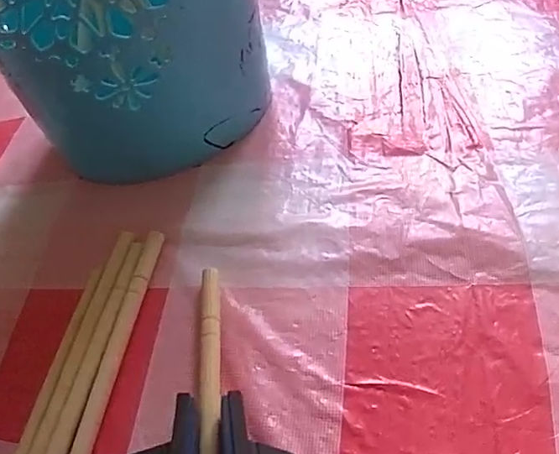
Guess how far point (306, 220) is from the lens. 0.164 m.
Point (385, 115) closer than the red-and-white checked tablecloth at (502, 244)? No.
distance camera point (6, 60) 0.154 m.
Estimate the distance between the camera and point (77, 23). 0.141 m.
What's the depth of point (185, 156) in this frame? 0.191 m.
Estimate depth: point (126, 133). 0.178 m.
i need the depth for point (554, 336) 0.123 m.
